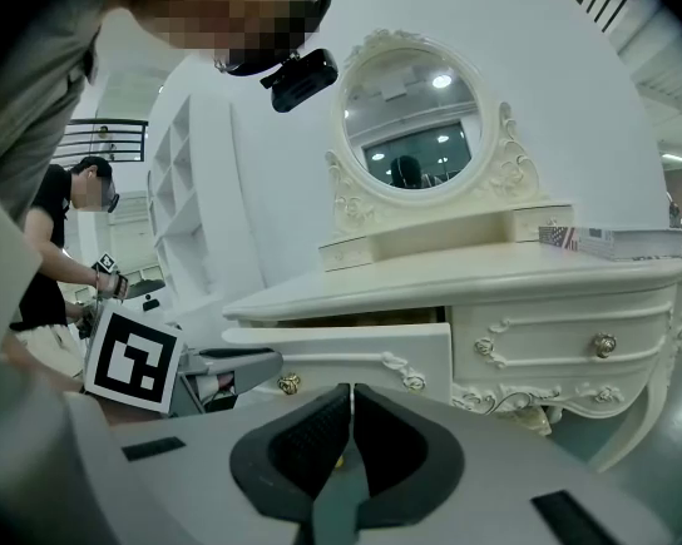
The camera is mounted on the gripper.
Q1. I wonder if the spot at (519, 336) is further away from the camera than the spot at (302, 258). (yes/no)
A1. no

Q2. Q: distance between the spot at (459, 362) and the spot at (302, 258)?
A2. 715 mm

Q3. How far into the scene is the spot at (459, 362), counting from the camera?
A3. 216 mm

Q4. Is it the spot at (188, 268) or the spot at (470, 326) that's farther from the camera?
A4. the spot at (188, 268)

